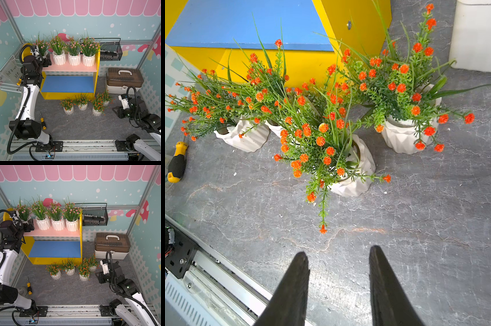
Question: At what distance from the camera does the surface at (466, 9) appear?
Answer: Roughly 23.1 cm

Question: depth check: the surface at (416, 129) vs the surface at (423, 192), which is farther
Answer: The surface at (423, 192)

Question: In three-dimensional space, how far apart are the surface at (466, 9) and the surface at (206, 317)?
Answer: Roughly 63.1 cm

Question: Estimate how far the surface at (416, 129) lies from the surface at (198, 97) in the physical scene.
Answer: Roughly 35.4 cm

